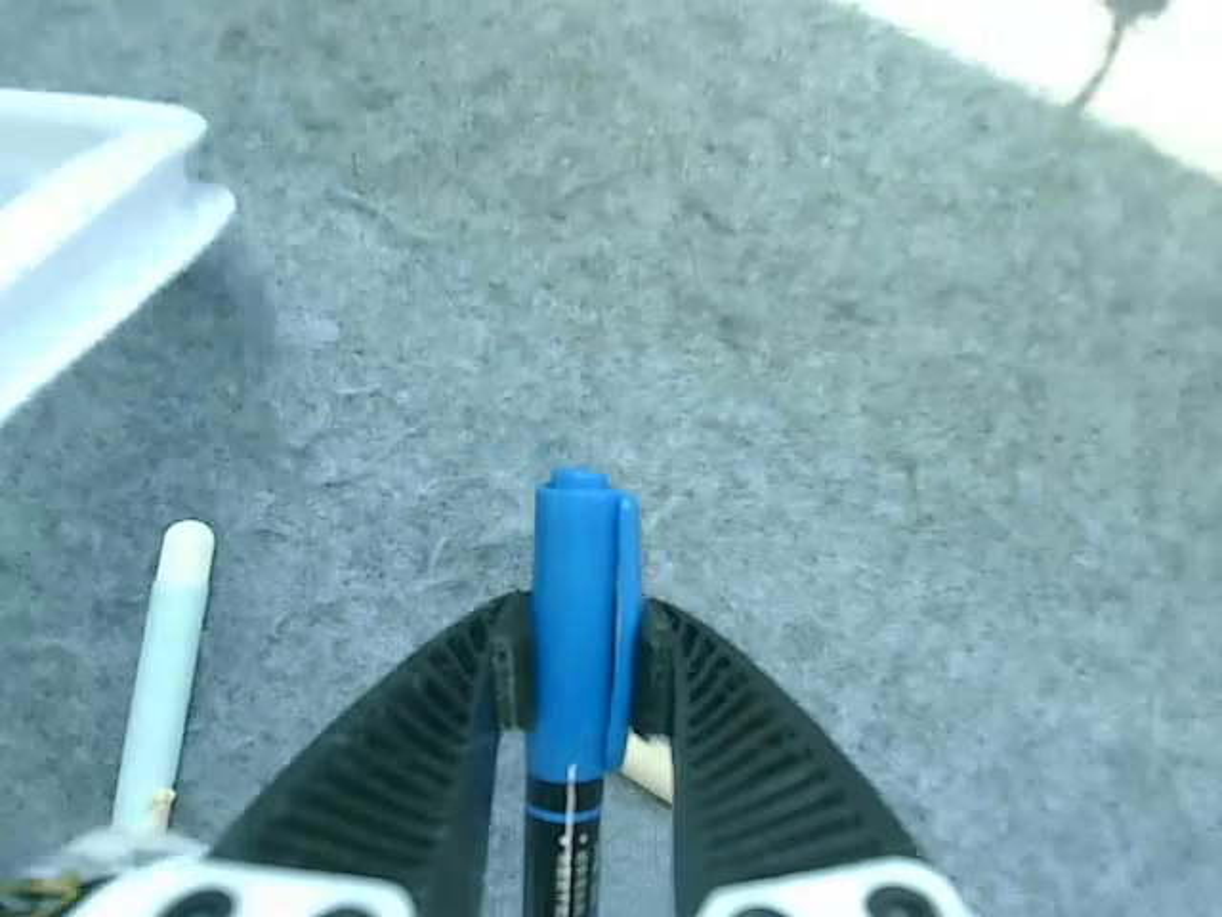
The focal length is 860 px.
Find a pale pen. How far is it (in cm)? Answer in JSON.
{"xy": [165, 658], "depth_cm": 20.6}
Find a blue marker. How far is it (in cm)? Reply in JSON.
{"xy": [581, 593], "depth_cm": 11.8}
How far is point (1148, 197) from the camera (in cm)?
21.1
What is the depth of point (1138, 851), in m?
0.209
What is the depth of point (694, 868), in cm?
8.0
